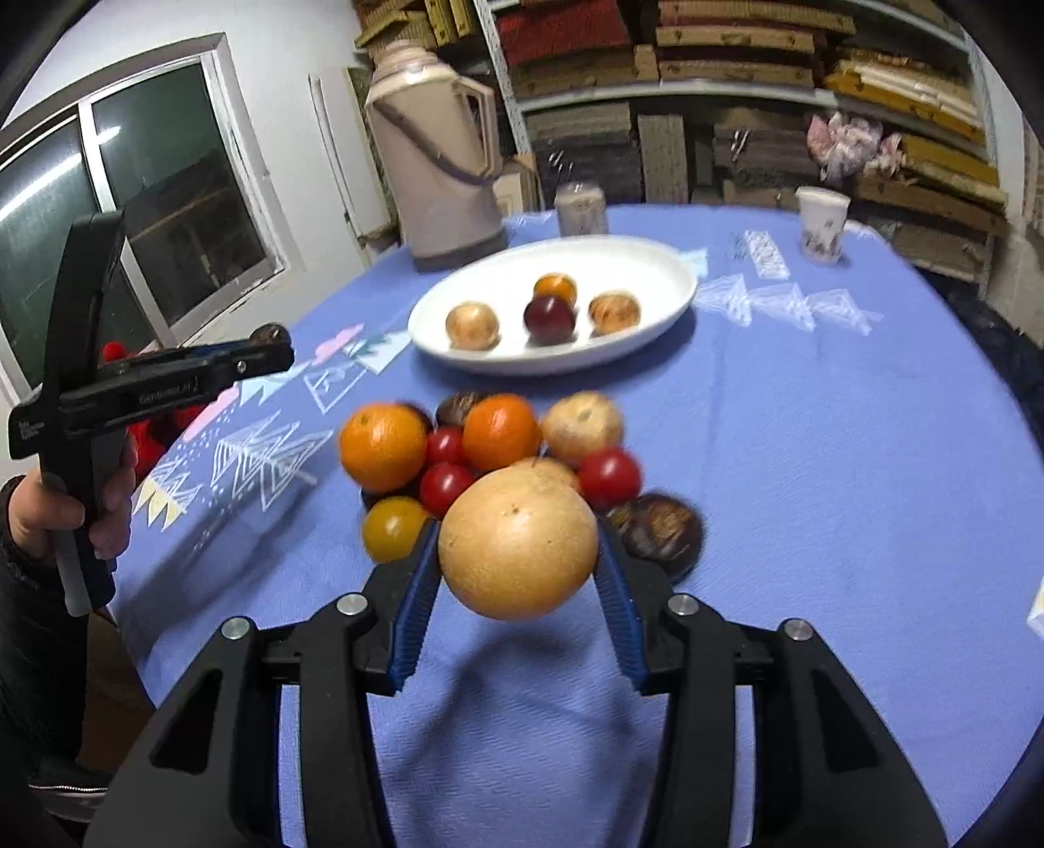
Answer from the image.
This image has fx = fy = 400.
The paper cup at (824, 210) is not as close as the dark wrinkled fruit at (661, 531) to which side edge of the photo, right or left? left
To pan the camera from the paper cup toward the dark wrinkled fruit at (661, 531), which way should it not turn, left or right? right
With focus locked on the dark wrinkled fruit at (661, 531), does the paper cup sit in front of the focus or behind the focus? behind the focus
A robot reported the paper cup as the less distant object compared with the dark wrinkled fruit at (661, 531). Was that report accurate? no
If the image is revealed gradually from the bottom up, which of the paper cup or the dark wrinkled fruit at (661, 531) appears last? the paper cup
